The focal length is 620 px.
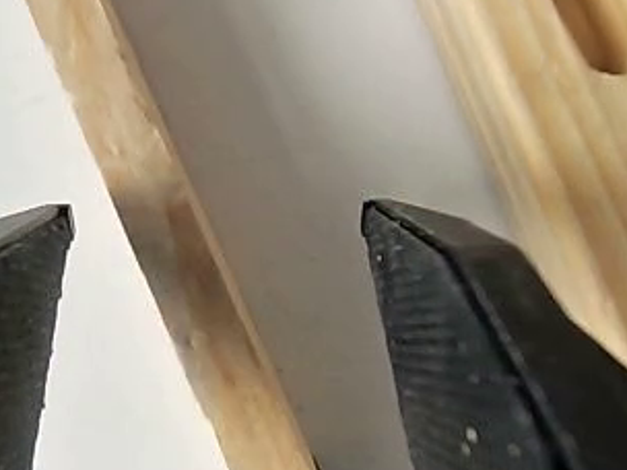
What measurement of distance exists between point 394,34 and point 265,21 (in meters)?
0.03

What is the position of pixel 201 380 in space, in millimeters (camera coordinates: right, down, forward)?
(-17, 22, 97)

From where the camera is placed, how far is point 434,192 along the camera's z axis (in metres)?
0.12

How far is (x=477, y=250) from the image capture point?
77mm

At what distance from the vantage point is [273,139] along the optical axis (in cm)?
12.0

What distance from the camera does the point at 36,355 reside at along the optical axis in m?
0.08

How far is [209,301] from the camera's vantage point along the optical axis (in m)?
0.10

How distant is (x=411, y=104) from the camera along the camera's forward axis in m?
0.12

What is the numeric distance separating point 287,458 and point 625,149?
0.07 m

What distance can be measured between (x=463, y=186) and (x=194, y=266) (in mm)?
56

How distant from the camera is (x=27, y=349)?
0.08 metres

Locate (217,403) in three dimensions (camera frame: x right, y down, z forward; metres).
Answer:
(-0.015, 0.026, 0.098)

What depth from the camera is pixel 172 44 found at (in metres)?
0.12

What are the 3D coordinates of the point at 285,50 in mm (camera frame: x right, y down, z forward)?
(-5, -36, 122)

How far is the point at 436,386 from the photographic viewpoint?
0.08 metres

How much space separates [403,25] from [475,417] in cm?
8.2

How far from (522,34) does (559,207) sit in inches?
1.10

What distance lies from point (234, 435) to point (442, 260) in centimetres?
4.5
